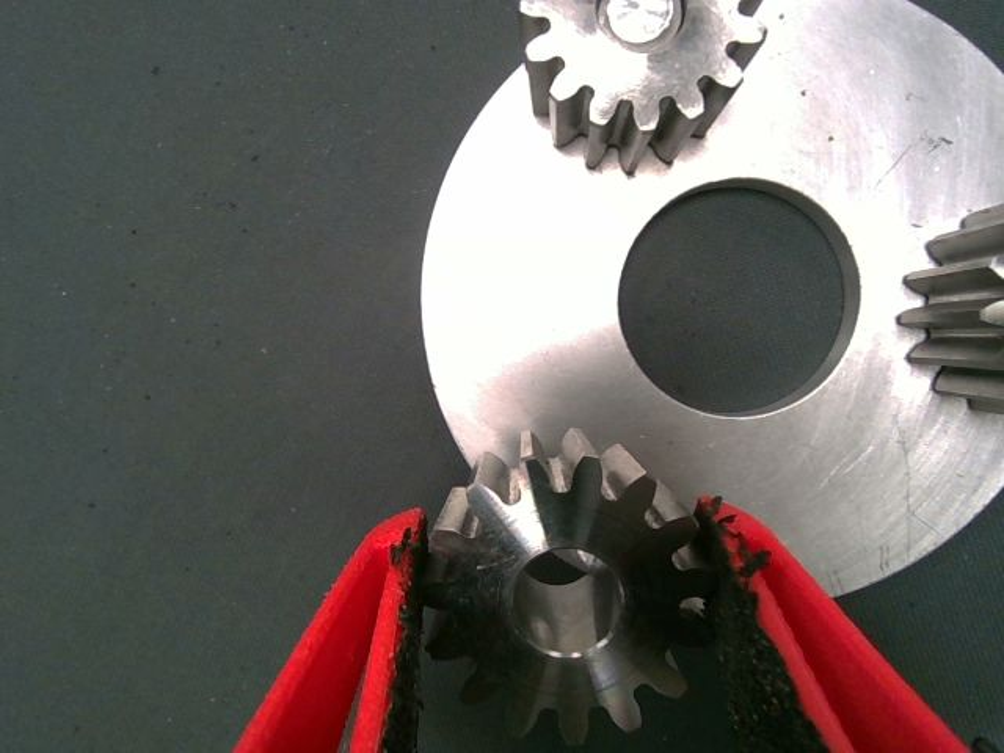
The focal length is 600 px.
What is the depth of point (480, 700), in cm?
8.6
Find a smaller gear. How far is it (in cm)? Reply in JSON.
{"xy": [960, 317], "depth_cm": 11.1}
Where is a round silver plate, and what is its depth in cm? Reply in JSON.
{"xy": [866, 113], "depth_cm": 12.5}
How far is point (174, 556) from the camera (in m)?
0.148
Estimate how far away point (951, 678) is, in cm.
13.8
